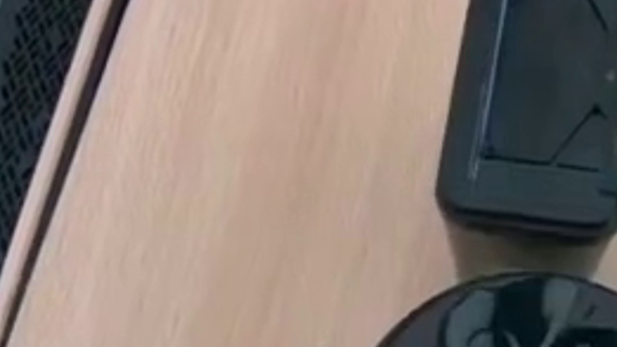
please estimate depth for the point at 599,249
Use m. Tell me briefly.

About 0.127 m from the camera.

please estimate depth for the point at 221,192
Use m. Tell me briefly.

About 0.223 m from the camera.

please estimate depth for the point at 443,341
Use m. Tell me briefly.

About 0.087 m from the camera.

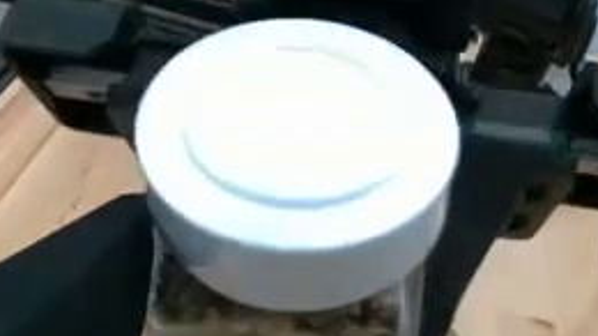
please estimate depth for the point at 562,127
Use m. Tell me briefly.

About 0.185 m from the camera.

please estimate depth for the point at 313,141
Use m. Tell me briefly.

About 0.099 m from the camera.

please estimate depth for the point at 182,194
Use m. Tell me briefly.

About 0.094 m from the camera.

